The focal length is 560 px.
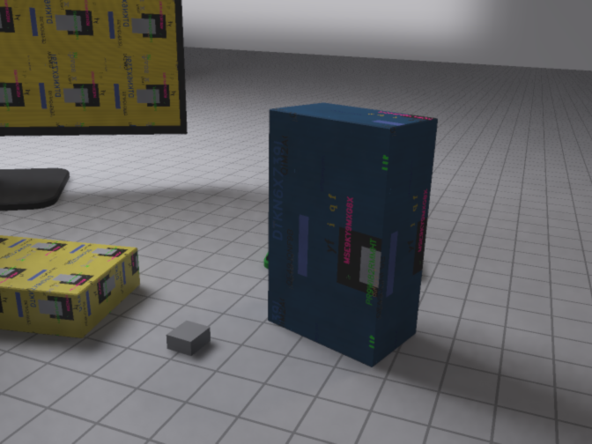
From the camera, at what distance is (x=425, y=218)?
0.381m

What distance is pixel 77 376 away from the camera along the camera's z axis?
362mm

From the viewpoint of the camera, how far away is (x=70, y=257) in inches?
17.84

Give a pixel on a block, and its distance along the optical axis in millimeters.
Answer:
[188, 337], 386 millimeters

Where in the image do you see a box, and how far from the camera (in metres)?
[348,225], 0.356 metres

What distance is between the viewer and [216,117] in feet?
4.506

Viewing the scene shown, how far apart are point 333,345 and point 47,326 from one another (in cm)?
20.2

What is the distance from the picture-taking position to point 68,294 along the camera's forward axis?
394 mm

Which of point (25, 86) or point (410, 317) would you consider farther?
point (25, 86)

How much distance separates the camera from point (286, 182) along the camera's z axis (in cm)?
38.3

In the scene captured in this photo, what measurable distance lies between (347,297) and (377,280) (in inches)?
1.16

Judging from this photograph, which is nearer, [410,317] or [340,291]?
[340,291]

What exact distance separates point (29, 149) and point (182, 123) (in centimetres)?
37.3

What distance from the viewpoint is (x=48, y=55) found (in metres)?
0.696

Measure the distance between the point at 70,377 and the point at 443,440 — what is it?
231 millimetres

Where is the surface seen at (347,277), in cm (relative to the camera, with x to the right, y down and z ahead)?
(3.4, 3.6, 36.7)

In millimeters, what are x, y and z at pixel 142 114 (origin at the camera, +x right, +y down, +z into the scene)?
(-200, -140, 744)

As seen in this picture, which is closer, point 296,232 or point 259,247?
point 296,232

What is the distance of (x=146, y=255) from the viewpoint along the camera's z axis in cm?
54.9
